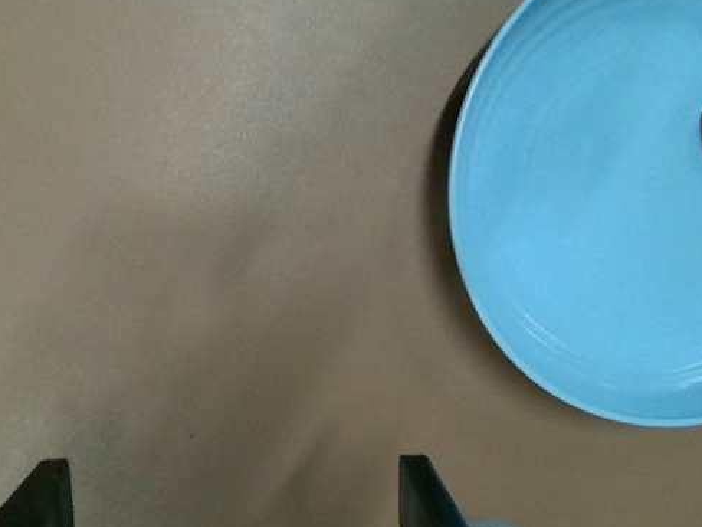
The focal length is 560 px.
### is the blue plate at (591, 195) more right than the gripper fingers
Yes.

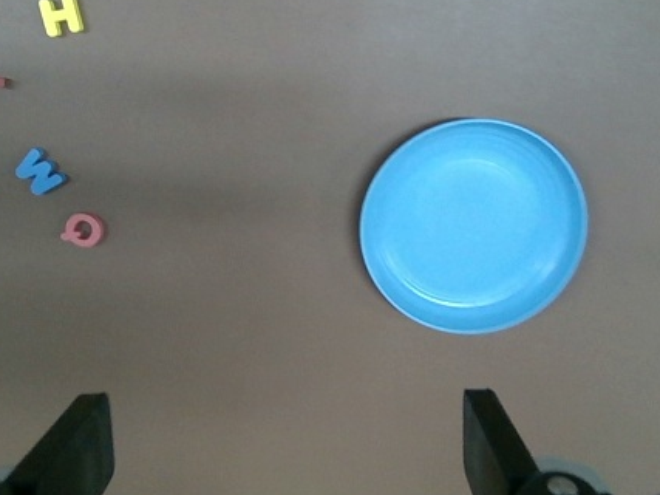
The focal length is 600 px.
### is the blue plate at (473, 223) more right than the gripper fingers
Yes.

